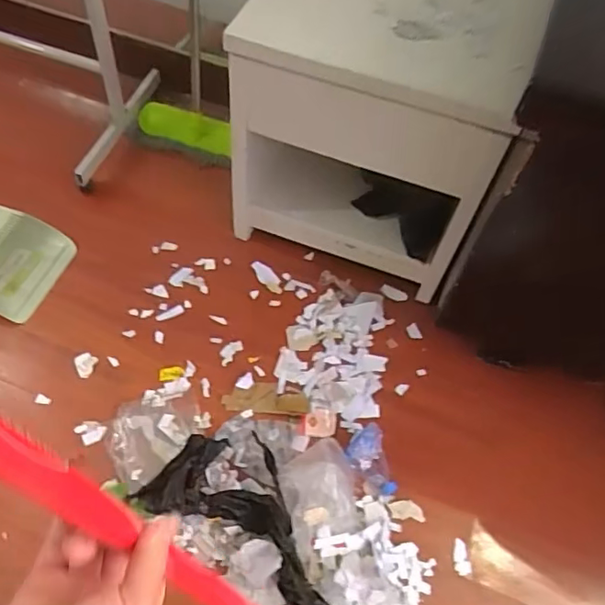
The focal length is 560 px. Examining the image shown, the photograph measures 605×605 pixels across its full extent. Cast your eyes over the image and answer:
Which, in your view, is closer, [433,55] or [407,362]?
[433,55]

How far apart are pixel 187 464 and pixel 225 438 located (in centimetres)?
10.5

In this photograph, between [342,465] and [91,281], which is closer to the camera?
[342,465]

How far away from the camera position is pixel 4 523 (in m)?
1.05

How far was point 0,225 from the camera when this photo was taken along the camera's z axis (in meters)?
1.35

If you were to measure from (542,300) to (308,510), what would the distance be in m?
0.65

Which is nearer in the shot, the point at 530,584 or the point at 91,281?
the point at 530,584

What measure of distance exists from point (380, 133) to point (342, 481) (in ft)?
2.21

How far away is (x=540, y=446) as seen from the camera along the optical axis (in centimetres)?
122.7

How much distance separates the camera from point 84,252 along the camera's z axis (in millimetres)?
1434

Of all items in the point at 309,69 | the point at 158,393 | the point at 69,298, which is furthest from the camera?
the point at 69,298

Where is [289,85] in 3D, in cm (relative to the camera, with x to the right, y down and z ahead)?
(-2.7, -40.0, 110.1)

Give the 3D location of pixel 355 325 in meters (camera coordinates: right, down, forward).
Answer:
(0.127, 0.060, 1.370)

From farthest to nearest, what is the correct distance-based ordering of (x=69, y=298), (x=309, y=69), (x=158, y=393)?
(x=69, y=298), (x=158, y=393), (x=309, y=69)

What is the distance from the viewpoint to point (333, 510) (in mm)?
1029

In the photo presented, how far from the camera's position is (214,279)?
1429mm

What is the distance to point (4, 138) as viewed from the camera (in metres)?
1.40

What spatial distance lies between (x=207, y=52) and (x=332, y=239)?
27.84 inches

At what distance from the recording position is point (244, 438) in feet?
3.89

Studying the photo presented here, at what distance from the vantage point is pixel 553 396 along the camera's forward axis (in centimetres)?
124.8

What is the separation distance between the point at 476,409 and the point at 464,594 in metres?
0.40

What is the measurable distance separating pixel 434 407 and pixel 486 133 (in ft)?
1.92

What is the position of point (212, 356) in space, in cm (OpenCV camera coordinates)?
(-21.1, 12.9, 129.0)
